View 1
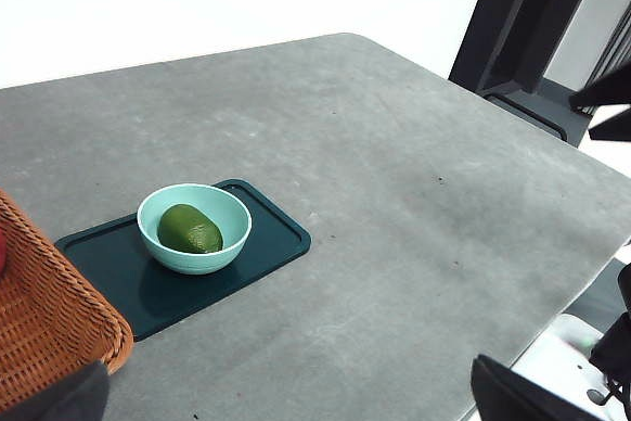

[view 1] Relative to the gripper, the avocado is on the left.
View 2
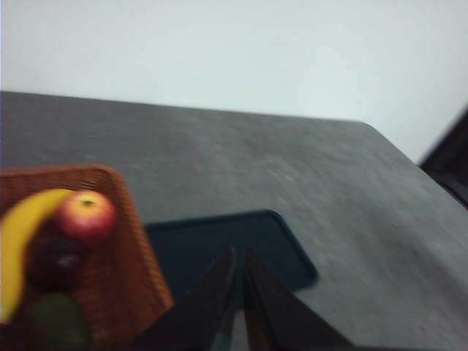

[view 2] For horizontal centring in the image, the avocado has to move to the right.
